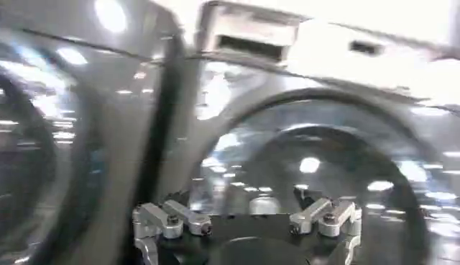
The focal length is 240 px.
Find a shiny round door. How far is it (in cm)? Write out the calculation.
Location: (316, 165)
Endpoints: (219, 138), (432, 206)
Size in pixels = √((432 − 219)² + (206 − 138)²) = 224 px
True size ≈ 41.6 cm
Depth = focal length × true size / size in pixels = 240 × 41.6 / 224 = 44.6 cm
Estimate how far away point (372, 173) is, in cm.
45.9
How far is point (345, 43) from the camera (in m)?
0.461
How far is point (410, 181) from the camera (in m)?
0.446
